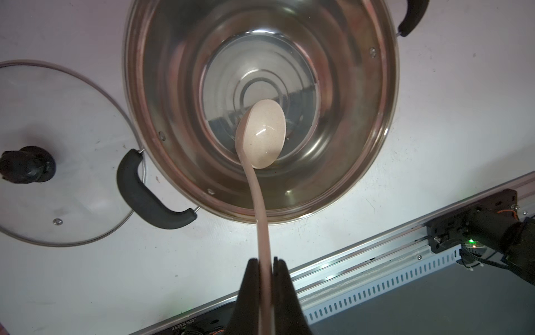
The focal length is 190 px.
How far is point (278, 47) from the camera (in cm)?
27.4
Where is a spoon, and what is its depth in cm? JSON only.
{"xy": [260, 133], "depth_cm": 26.7}
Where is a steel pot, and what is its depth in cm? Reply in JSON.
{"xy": [212, 56], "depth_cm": 25.6}
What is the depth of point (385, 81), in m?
0.201
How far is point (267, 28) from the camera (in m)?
0.253
